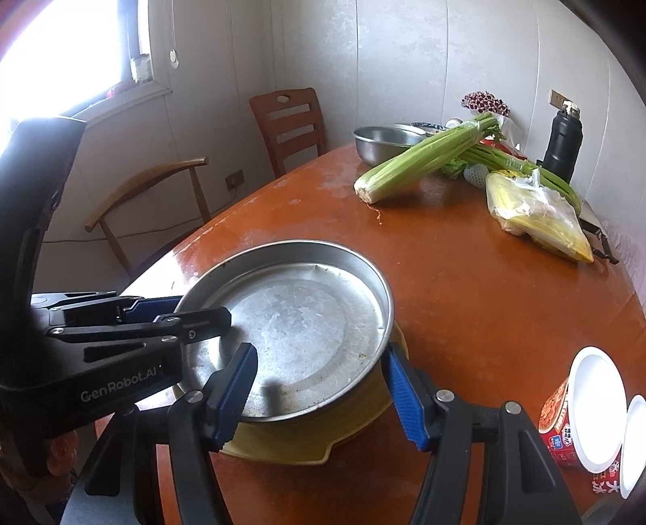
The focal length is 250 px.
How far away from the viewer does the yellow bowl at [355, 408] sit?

roughly 10.6 cm

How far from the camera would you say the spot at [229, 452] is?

roughly 9.5 cm

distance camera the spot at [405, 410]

roughly 8.0 cm

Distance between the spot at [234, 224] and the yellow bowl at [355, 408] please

roughly 28.6 cm

